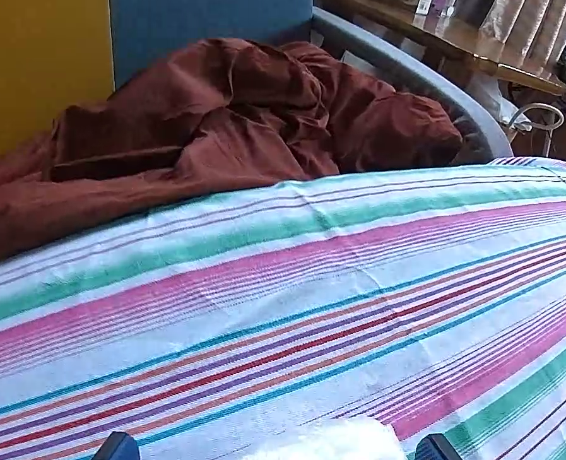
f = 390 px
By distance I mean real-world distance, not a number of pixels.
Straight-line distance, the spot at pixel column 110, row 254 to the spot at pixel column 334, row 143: 30.6 cm.
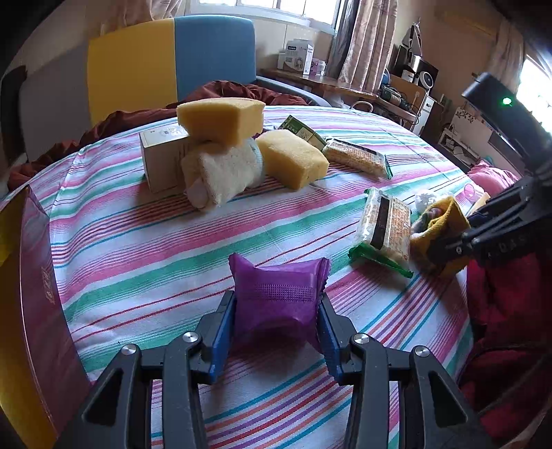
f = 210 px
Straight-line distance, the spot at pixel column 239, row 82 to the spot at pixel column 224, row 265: 96.0 cm.
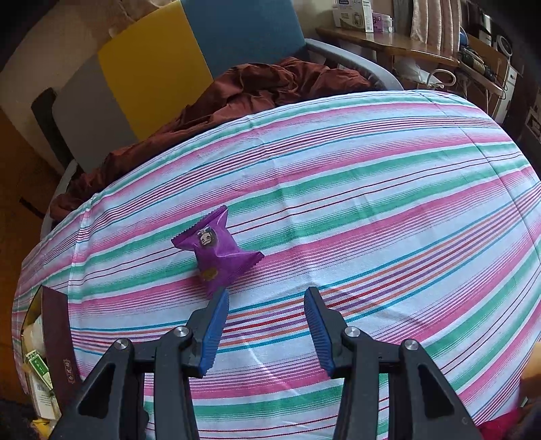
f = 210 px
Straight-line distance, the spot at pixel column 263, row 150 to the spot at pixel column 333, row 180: 9.5 cm.
